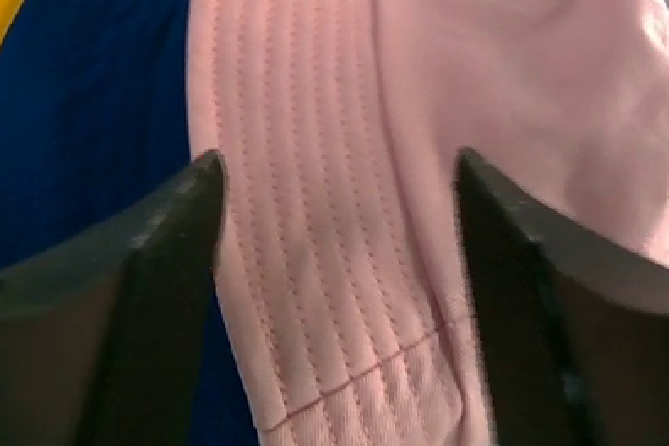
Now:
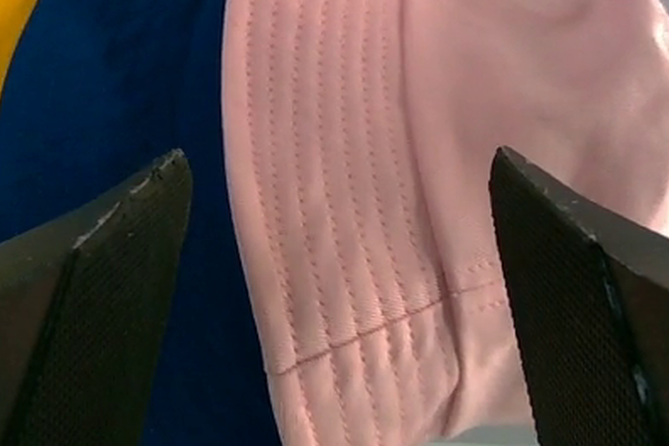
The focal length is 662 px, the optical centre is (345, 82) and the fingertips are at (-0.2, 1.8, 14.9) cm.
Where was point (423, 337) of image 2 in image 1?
[420, 371]
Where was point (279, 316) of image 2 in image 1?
[265, 369]
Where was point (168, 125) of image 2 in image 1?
[137, 168]
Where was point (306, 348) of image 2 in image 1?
[296, 399]
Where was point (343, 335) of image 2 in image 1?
[335, 381]
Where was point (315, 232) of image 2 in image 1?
[298, 272]
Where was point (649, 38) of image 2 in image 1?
[638, 28]
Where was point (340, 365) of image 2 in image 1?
[333, 412]
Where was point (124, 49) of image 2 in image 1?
[84, 101]
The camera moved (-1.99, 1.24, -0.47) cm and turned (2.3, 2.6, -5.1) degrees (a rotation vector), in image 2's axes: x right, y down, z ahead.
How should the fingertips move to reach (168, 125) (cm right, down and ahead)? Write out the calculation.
In image 1: (137, 168)
Lens distortion: small
Without the rotation = (137, 168) rotated by (-2.3, -2.6, 5.1) degrees = (94, 176)
Parallax in x = 94 - 168 = -74 px
Pixels from centre = 94 - 345 = -251 px
Depth = (focal length * move right - pixels from centre * move ahead) / parallax = (662 * (-1.99) - (-251) * (-0.47)) / (-74) = (-1317.38 - 117.97) / (-74) = -1435.35 / (-74) = 19.4 cm
Right of the camera = (x - centre x) * depth / focal length = (168 - 345) * 19.4 / 662 = -5.2 cm
Down from the camera = (y - centre y) * depth / focal length = (125 - 82) * 19.4 / 662 = 1.3 cm
Offset = (right, down, depth) - fingertips = (-5.2, 1.3, 19.4) - (-0.2, 1.8, 14.9) = (-5.0, -0.5, 4.5) cm
Between the fingers? no
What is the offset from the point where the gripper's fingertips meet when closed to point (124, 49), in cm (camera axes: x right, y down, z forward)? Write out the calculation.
In image 1: (84, 101)
Lens distortion: small
Without the rotation = (84, 101) rotated by (-2.3, -2.6, 5.1) degrees = (46, 103)
Parallax in x = 46 - 124 = -78 px
Pixels from centre = 46 - 345 = -299 px
Depth = (focal length * move right - pixels from centre * move ahead) / parallax = (662 * (-1.99) - (-299) * (-0.47)) / (-78) = (-1317.38 - 140.53) / (-78) = -1457.91 / (-78) = 18.7 cm
Right of the camera = (x - centre x) * depth / focal length = (124 - 345) * 18.7 / 662 = -6.2 cm
Down from the camera = (y - centre y) * depth / focal length = (49 - 82) * 18.7 / 662 = -0.9 cm
Offset = (right, down, depth) - fingertips = (-6.2, -0.9, 18.7) - (-0.2, 1.8, 14.9) = (-6.0, -2.7, 3.8) cm
Between the fingers? no
